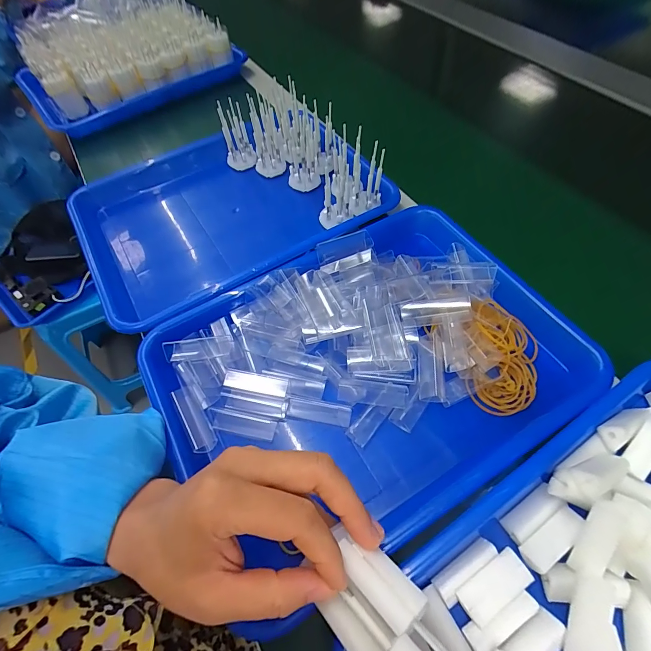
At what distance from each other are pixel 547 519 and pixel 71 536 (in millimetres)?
284

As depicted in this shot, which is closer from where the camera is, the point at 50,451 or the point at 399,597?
the point at 399,597

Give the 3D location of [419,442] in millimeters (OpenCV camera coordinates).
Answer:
(75, 93, 279)

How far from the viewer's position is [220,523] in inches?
6.01

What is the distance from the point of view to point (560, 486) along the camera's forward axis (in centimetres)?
22.5

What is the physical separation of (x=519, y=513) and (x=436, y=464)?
6.1 centimetres

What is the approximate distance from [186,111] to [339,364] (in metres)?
0.538

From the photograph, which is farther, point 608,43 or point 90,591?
point 608,43

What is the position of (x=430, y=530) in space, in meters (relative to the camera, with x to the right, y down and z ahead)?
(0.067, 0.131, 0.225)

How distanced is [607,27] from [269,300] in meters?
1.319

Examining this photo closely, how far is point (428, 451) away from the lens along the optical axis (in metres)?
0.275

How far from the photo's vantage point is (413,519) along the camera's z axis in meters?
0.233

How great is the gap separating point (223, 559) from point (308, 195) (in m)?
0.386

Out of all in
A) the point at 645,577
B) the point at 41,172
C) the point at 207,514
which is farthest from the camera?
the point at 41,172

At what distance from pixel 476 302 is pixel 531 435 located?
12.0 centimetres

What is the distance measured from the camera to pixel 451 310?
11.18 inches

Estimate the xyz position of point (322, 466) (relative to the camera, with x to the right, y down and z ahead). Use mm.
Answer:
(-1, 69, 173)

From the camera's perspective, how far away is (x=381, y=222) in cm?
37.6

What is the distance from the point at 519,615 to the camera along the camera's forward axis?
20.5 cm

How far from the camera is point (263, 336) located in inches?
12.31

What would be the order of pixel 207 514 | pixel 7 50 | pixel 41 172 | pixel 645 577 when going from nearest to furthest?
pixel 207 514 < pixel 645 577 < pixel 7 50 < pixel 41 172

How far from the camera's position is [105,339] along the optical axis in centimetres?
127.8

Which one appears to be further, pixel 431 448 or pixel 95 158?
pixel 95 158
